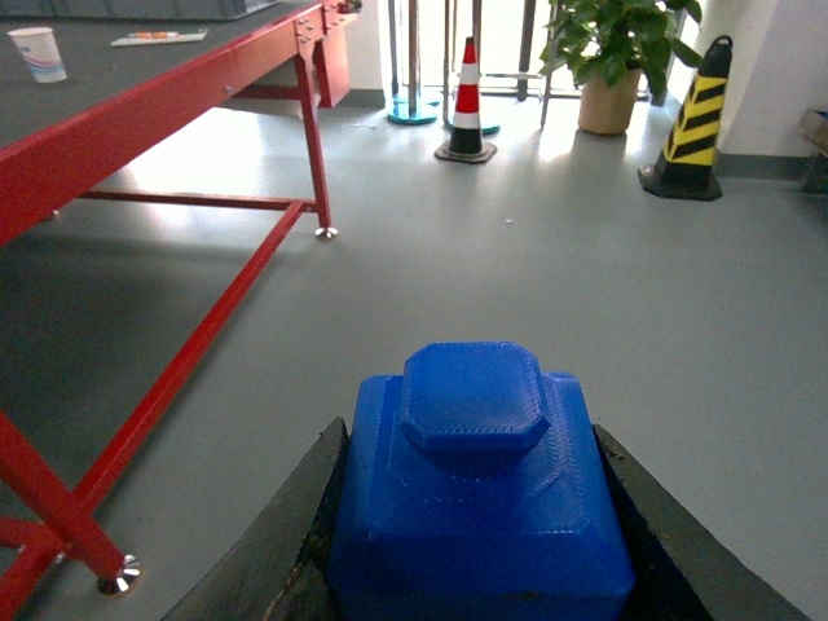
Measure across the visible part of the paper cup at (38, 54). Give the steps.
Real span ≈ 6.2 cm
Edges: (24, 59), (57, 49)
Span in the image = √((57 − 24)² + (59 − 49)²) = 34 px
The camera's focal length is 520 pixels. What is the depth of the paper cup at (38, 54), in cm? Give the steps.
Depth = focal length × real span ÷ span in the image = 520 × 6.2 ÷ 34 = 94.8 cm
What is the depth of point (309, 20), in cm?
166.1
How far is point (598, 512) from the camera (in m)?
0.073
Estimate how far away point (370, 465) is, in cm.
7.8
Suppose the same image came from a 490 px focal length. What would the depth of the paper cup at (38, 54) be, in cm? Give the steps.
Depth = focal length × real span ÷ span in the image = 490 × 6.2 ÷ 34 = 89.4 cm
